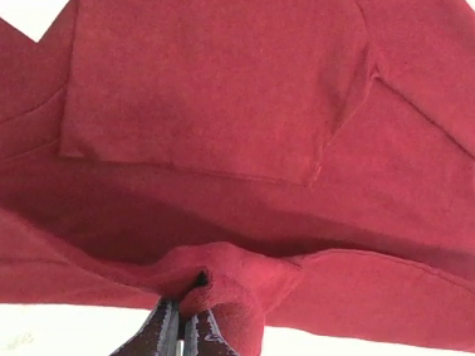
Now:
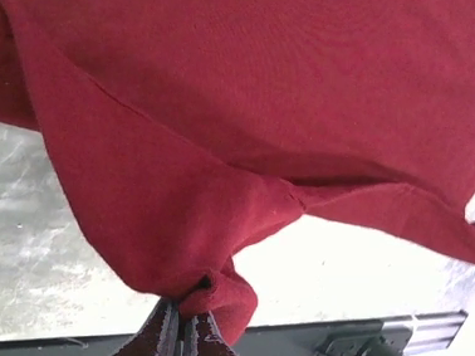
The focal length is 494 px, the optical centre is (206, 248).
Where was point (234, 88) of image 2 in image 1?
hidden
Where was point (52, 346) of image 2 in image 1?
out of view
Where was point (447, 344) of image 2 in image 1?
out of view
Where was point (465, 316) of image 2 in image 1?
out of view
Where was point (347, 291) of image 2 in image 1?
out of view
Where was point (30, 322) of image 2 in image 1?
out of view
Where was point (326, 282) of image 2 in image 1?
out of view
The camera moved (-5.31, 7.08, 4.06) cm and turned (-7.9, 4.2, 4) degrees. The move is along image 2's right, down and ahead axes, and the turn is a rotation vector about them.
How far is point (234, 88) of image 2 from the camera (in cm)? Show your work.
In image 1: hidden, so can't triangulate
Estimated depth ≈ 30.6 cm
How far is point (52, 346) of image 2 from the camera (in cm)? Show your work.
In image 1: out of view, so can't triangulate
Estimated depth ≈ 33.0 cm
